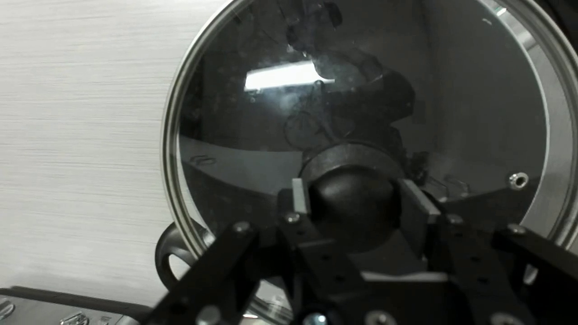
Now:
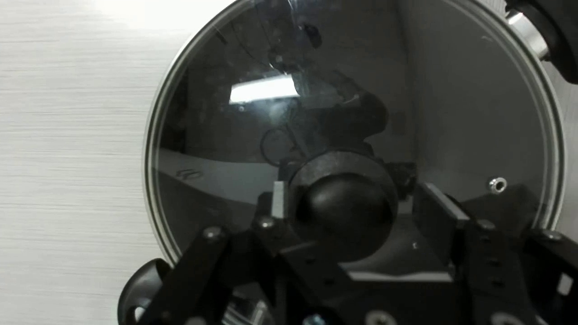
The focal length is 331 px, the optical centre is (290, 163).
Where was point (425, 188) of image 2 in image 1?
moved
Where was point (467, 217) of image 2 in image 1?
on the gripper
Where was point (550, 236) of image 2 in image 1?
on the gripper
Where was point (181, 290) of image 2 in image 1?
on the gripper
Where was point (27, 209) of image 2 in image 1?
[94, 168]
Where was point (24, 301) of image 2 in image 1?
[94, 247]
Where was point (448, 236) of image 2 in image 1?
on the gripper
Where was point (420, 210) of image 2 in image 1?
moved
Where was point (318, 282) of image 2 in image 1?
on the gripper
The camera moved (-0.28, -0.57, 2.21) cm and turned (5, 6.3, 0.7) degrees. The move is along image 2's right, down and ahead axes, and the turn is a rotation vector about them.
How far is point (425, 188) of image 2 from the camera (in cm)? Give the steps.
Same point in image 1: it moved, so can't triangulate
Estimated depth ~ 16.0 cm
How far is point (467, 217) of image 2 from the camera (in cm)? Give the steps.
Same point in image 1: it moves with the camera, so can't triangulate
Estimated depth ~ 13.0 cm
